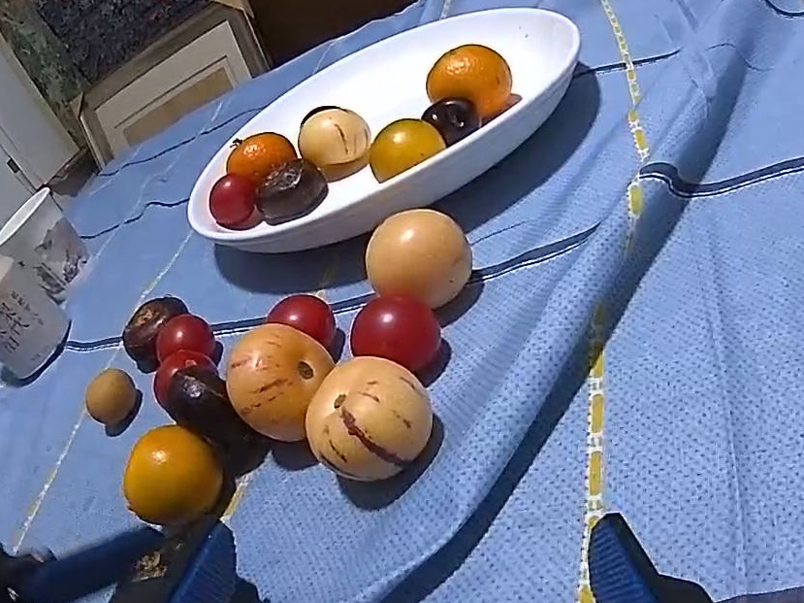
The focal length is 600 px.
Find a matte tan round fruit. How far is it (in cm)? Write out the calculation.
Location: (418, 252)
Edges: (368, 243), (471, 268)
Apparent size = √((471 − 368)² + (268 − 243)²) = 106 px
Real size ≈ 4.0 cm
Distance from the camera = focal length × real size ÷ apparent size = 600 × 4.0 ÷ 106 = 22.6 cm
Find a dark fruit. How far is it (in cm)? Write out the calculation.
Location: (294, 187)
Edges: (259, 209), (321, 172)
Apparent size = √((321 − 259)² + (209 − 172)²) = 72 px
Real size ≈ 4.1 cm
Distance from the camera = focal length × real size ÷ apparent size = 600 × 4.1 ÷ 72 = 34.2 cm
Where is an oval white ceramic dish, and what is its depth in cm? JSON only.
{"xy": [380, 82], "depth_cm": 41.5}
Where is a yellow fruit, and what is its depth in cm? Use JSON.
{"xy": [170, 468], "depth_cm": 20.1}
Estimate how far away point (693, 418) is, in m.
0.157
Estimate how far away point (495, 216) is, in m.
0.263
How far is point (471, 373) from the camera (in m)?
0.207
